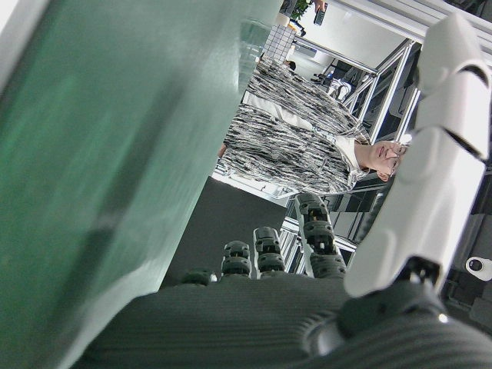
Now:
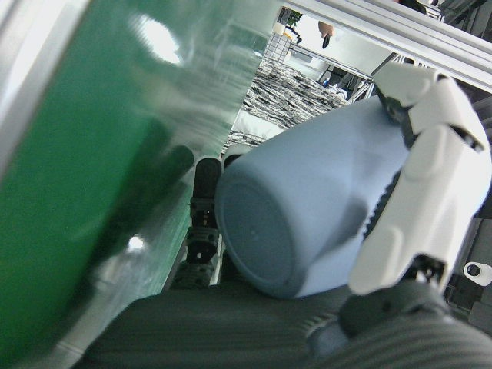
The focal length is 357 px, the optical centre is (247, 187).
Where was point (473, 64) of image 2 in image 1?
[481, 49]
